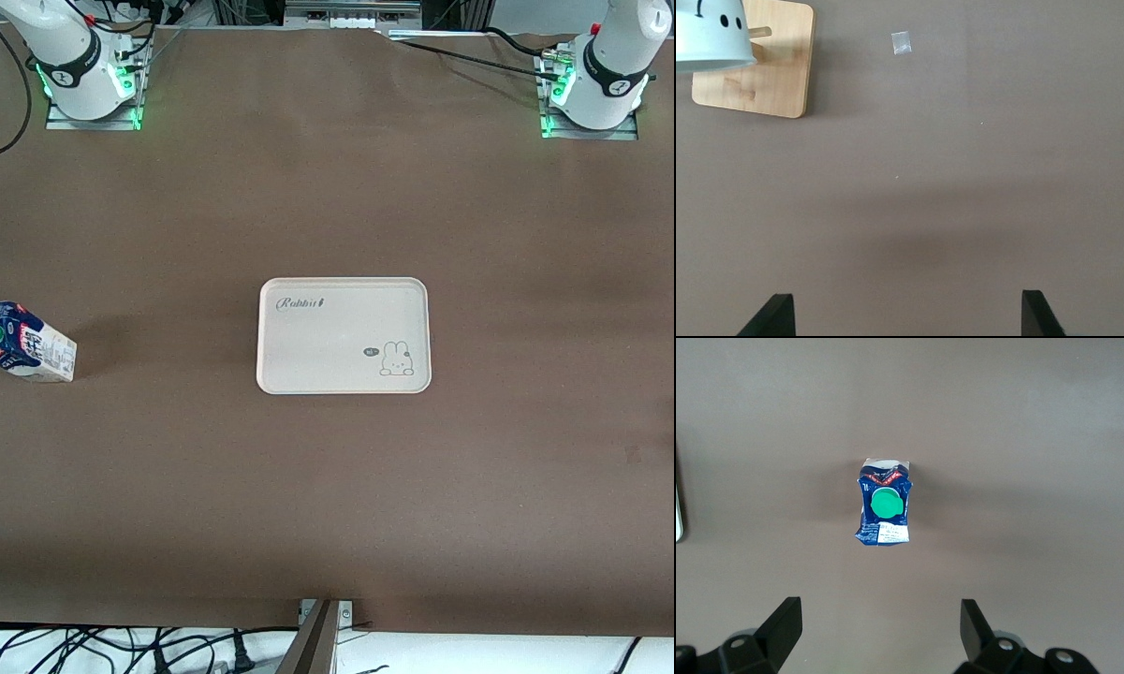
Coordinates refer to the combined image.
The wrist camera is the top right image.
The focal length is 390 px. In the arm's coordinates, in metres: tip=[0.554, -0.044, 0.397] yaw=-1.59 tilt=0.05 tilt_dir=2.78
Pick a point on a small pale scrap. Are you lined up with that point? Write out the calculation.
Small pale scrap: at (901, 44)
Spot straight below the gripper: (933, 160)
Error right in the picture ≈ -0.041 m
Error up in the picture ≈ 0.166 m
Picture right, in the arm's axes = (cos(yaw), sin(yaw)) = (cos(-1.59), sin(-1.59)) = (-0.019, -1.000)
Picture up, in the arm's axes = (-sin(yaw), cos(yaw)) = (1.000, -0.019)
Move = error right × picture right + error up × picture up = -0.041 × (-0.019, -1.000) + 0.166 × (1.000, -0.019) = (0.167, 0.038) m
Goal = tip + move = (0.554, -0.044) + (0.167, 0.038) = (0.721, -0.006) m
Length of the move = √(0.167² + 0.038²) = 0.171 m
Lined up (within 0.02 m)? 0.171 ≥ 0.02, so no
